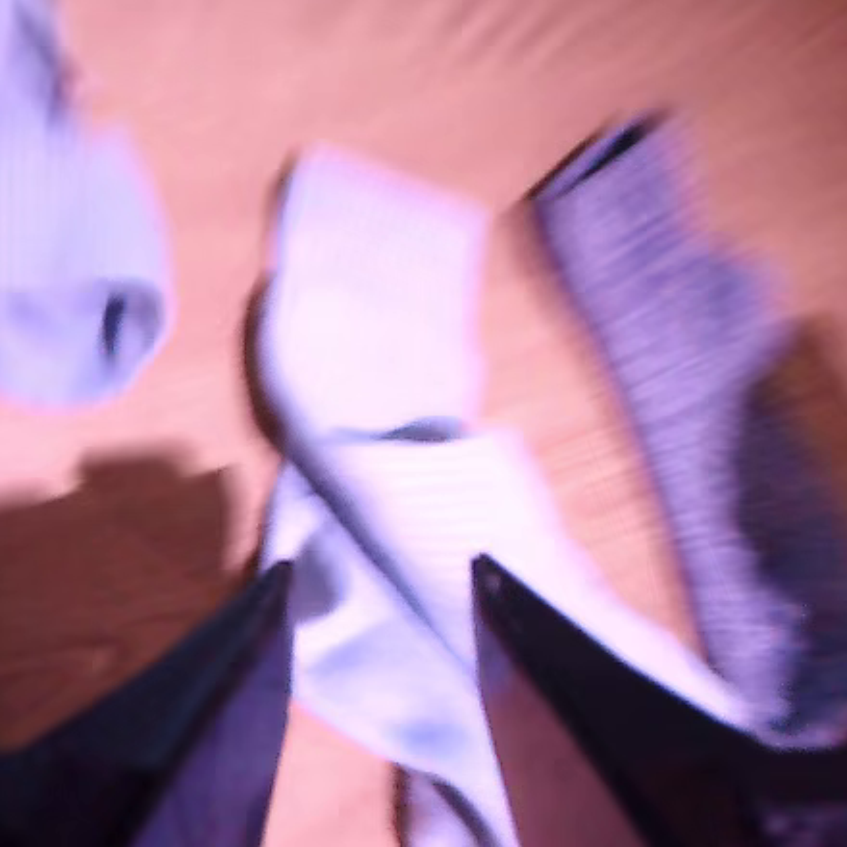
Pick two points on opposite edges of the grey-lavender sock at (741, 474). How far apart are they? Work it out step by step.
True span ≈ 21.7 cm
Edge pixels: (607, 134), (844, 732)
Span in the image = sqrt((844 - 607)^2 + (732 - 134)^2) = 643 px
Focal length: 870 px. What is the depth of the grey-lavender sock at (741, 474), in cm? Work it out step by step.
Depth = focal length * true span / span in the image = 870 * 21.7 / 643 = 29.4 cm
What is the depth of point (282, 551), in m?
0.215
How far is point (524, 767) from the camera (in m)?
0.103
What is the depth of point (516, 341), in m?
0.277
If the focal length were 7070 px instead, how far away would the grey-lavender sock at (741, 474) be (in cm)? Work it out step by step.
Depth = focal length * true span / span in the image = 7070 * 21.7 / 643 = 238.6 cm
